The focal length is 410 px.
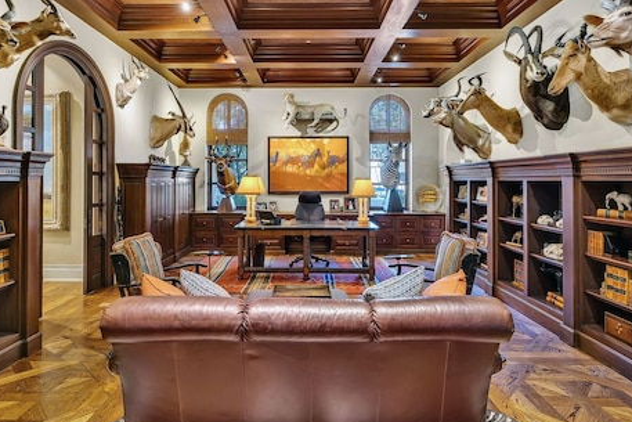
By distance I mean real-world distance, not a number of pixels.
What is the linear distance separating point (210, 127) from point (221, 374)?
21.4 feet

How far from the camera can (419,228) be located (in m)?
7.46

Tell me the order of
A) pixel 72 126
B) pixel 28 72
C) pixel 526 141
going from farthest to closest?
pixel 72 126 > pixel 526 141 > pixel 28 72

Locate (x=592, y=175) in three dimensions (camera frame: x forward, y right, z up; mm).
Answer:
(3320, 2264, 303)

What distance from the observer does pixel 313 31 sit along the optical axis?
4.58m

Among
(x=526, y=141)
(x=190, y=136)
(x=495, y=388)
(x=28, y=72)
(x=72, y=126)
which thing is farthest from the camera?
(x=190, y=136)

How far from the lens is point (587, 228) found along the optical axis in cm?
355

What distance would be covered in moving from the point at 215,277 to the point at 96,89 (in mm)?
2854

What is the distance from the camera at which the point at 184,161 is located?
7.62 meters

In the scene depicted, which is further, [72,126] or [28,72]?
[72,126]

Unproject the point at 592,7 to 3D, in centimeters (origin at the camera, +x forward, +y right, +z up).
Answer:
(334, 235, 173)

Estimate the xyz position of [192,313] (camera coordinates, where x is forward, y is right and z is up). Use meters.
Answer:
(1.80, -0.54, -0.44)

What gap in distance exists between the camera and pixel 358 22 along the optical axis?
4.47 meters

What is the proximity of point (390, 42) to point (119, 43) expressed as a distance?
138 inches

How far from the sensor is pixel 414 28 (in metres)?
4.58

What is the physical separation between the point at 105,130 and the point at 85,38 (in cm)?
115

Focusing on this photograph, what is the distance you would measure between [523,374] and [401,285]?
1603 millimetres

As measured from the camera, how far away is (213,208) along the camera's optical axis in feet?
26.2

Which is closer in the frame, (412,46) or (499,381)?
(499,381)

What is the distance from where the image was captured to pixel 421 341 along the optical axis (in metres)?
1.84

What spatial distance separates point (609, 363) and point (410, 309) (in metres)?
2.42

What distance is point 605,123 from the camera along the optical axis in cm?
330
